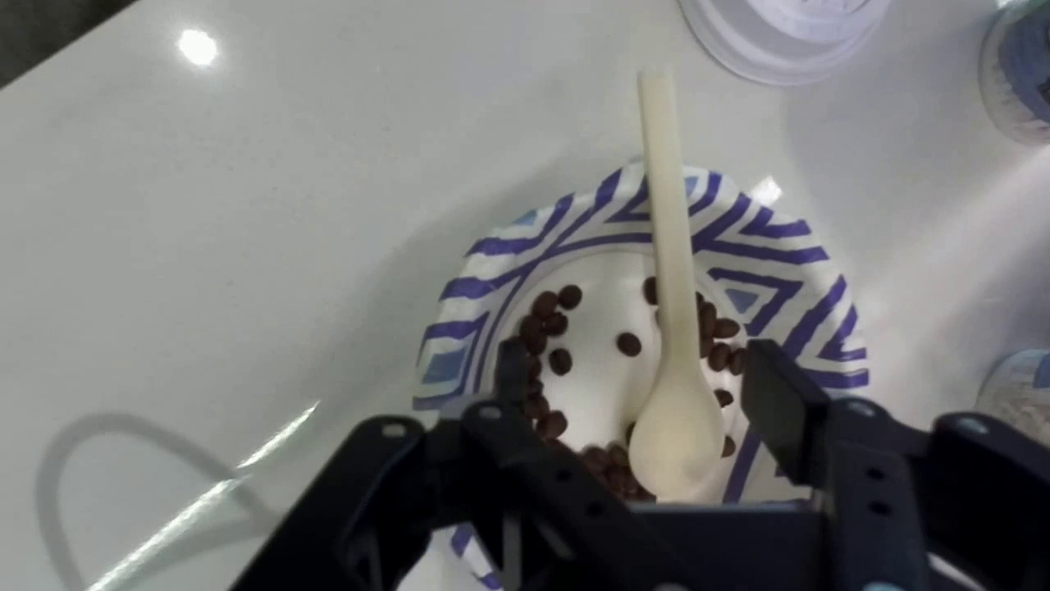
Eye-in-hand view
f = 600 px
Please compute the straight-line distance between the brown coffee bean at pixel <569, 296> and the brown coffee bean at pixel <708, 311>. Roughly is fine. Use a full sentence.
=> The distance from the brown coffee bean at pixel <569, 296> to the brown coffee bean at pixel <708, 311> is 0.05 m.
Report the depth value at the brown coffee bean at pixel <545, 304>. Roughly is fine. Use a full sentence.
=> The range from the camera to the brown coffee bean at pixel <545, 304> is 0.20 m.
